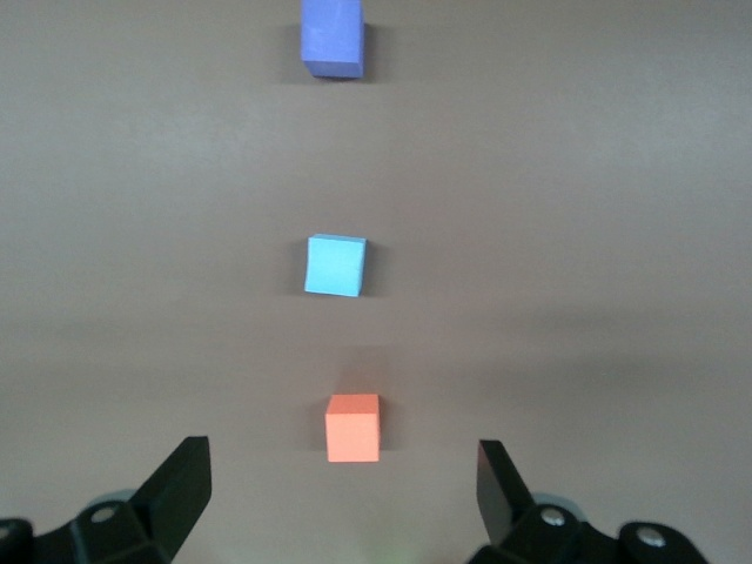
Width across the orange block at pixel <354, 434>, please. I need it in mm. Answer in a sentence.
In reality, the orange block at pixel <354, 434> is 63 mm wide.
Report the depth value at the sky-blue block at pixel <335, 255>. I need it in mm. Answer in a sentence.
The camera sees the sky-blue block at pixel <335, 255> at a depth of 507 mm.
Determine whether the orange block at pixel <354, 434> or the blue block at pixel <333, 29> is closer to the camera. Answer in a sentence.
The nearer to the camera, of the orange block at pixel <354, 434> and the blue block at pixel <333, 29>, is the blue block.
